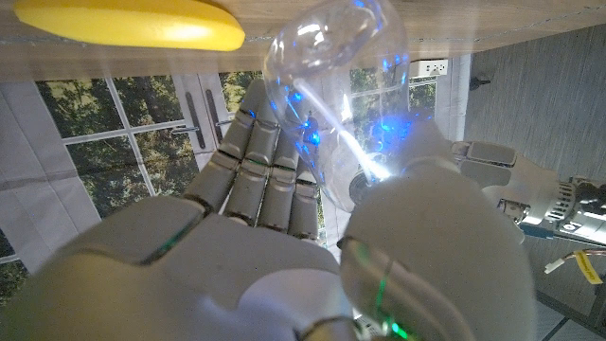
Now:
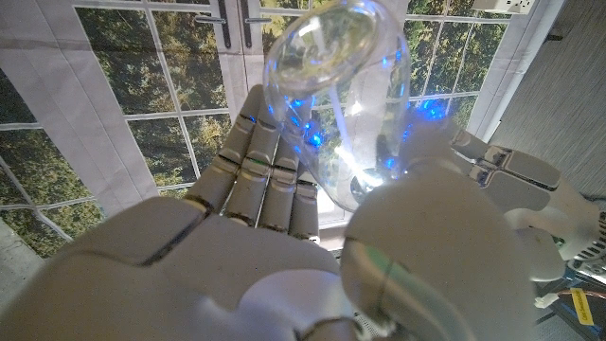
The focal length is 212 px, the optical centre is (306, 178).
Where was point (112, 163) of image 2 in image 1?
hidden
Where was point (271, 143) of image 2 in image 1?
moved
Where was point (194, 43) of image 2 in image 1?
[172, 150]
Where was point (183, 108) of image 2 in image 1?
hidden
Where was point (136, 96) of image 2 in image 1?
[118, 206]
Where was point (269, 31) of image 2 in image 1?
hidden
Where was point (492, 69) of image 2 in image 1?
[438, 116]
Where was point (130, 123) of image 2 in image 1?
hidden
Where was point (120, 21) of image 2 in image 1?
[106, 147]
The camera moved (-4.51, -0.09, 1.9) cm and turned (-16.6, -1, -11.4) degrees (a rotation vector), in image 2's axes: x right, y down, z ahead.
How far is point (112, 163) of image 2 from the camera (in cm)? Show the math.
Match in image 1: hidden, so can't triangulate
Depth by eye ≈ 53.3 cm
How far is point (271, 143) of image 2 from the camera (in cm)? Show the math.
Match in image 1: it moved, so can't triangulate
Depth by eye ≈ 11.9 cm
